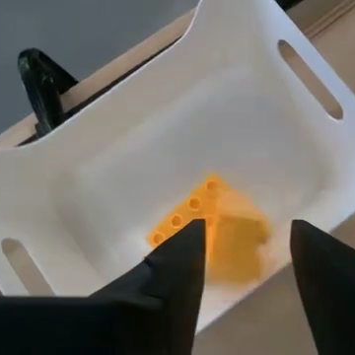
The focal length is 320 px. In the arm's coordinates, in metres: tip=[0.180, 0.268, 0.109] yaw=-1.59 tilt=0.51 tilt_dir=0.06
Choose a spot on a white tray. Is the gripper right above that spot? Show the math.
White tray: at (320, 148)
Going straight down, the gripper lands at: (247, 234)
Gap right in the image ~ 0.054 m
Gap up in the image ~ 0.060 m
Image right, in the arm's axes = (cos(yaw), sin(yaw)) = (cos(-1.59), sin(-1.59)) = (-0.019, -1.000)
Image up, in the arm's axes = (-sin(yaw), cos(yaw)) = (1.000, -0.019)
Move = gap right * image right + gap up * image up = 0.054 * (-0.019, -1.000) + 0.060 * (1.000, -0.019) = (0.059, -0.055) m
Target = tip + move = (0.180, 0.268) + (0.059, -0.055) = (0.239, 0.213) m
Distance to move = sqrt(0.059**2 + (-0.055)**2) = 0.081 m
Lined up (within 0.02 m)? 0.081 >= 0.02, so no
